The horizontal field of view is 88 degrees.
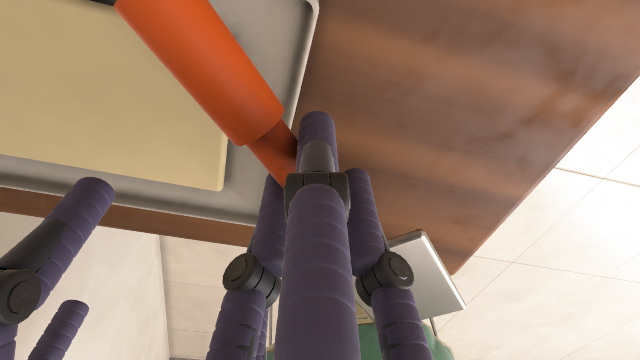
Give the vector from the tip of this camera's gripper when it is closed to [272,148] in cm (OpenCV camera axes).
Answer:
(-1.5, -1.1, -1.9)

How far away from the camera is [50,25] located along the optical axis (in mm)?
152

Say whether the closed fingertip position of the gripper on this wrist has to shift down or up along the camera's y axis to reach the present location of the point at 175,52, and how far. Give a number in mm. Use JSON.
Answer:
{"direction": "up", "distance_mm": 35}

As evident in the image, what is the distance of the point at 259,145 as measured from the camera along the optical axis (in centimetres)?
11.2

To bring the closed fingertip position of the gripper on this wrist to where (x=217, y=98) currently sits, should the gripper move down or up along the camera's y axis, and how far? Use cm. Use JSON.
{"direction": "up", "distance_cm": 2.4}

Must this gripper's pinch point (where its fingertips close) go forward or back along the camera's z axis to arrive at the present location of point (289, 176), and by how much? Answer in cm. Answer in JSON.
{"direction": "back", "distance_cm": 4.9}

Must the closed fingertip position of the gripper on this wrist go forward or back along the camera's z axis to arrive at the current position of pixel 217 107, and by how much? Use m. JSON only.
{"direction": "back", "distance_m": 0.032}

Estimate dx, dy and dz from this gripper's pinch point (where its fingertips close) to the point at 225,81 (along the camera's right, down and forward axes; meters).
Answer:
(-0.027, -0.029, -0.037)

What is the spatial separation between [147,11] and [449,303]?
211 millimetres

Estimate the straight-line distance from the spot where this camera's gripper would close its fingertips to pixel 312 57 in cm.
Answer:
7.7

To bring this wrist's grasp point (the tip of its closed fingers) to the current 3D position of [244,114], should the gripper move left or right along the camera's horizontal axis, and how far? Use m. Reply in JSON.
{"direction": "left", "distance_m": 0.022}

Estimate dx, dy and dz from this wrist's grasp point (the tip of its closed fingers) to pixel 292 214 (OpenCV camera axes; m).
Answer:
(-0.005, 0.008, -0.059)

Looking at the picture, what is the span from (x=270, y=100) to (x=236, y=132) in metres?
0.015

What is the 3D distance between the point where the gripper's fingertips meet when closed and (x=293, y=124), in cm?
7.8

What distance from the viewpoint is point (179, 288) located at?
1803 millimetres

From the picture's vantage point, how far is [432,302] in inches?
8.06

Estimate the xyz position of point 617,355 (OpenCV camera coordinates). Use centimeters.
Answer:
(225.1, 132.8, 249.8)

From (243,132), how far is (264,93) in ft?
0.046

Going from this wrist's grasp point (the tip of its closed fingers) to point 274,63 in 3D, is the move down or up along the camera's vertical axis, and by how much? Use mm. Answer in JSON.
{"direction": "up", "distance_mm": 61}

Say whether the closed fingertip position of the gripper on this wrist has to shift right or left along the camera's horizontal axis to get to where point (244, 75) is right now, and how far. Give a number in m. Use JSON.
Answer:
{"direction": "left", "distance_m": 0.022}
